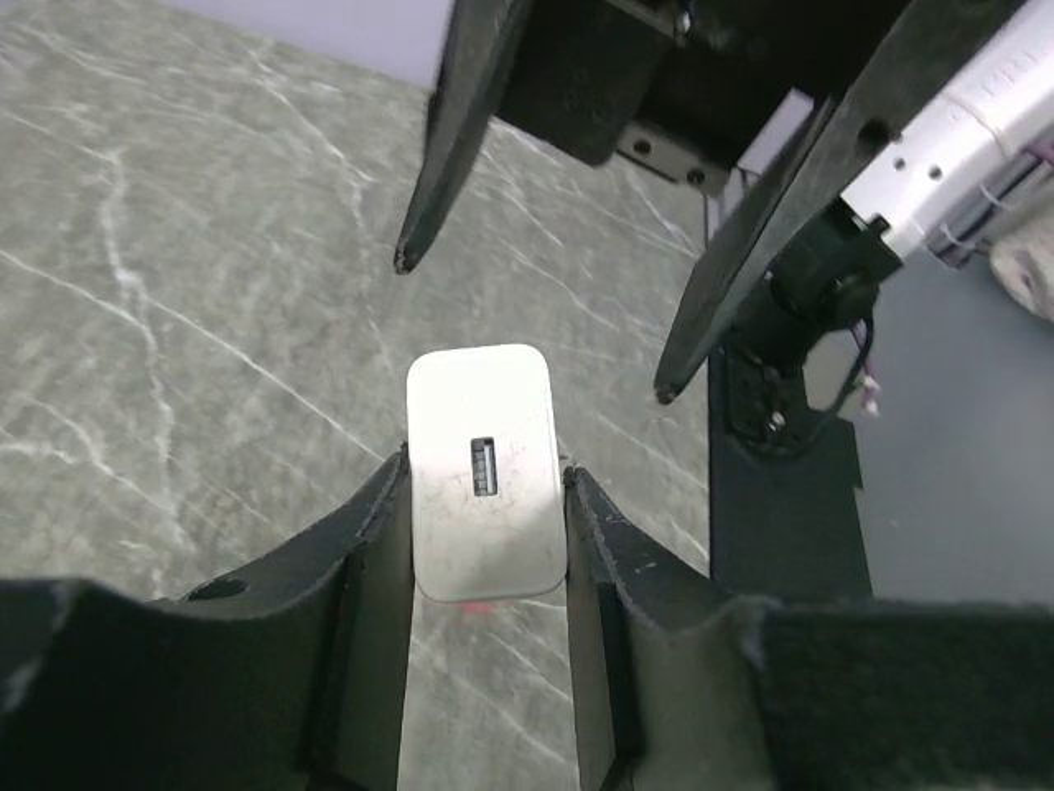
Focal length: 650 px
Operator: What's the end-to-end length of the white plug located at (485, 460) in centimetres?
Robot: 5.4 centimeters
Operator: What would you say the width of the white plug located at (485, 460) is in centimetres?
Robot: 3.1 centimeters
